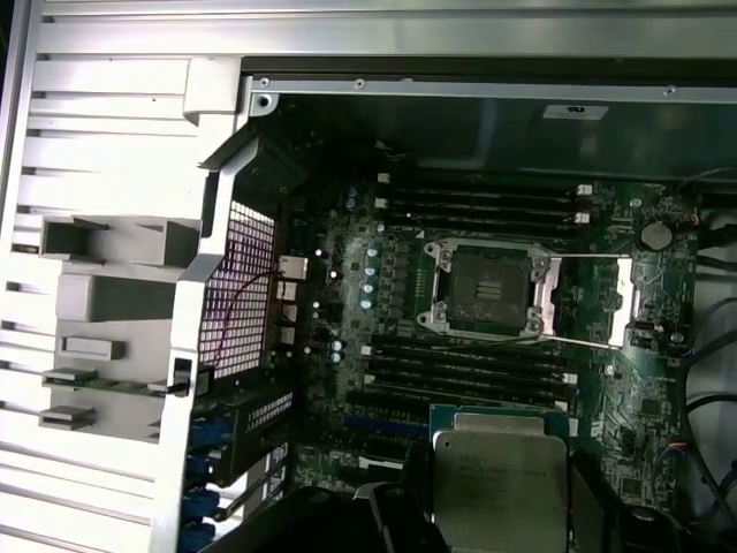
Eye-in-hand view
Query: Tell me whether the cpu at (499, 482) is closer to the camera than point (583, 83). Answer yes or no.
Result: yes
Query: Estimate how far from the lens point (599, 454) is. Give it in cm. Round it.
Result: around 29 cm
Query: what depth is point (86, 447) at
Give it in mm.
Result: around 376 mm
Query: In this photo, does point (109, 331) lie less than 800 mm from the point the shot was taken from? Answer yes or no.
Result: yes
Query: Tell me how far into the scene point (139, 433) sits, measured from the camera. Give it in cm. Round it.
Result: around 36 cm
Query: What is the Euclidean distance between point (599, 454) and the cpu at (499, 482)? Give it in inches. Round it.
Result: around 7 in
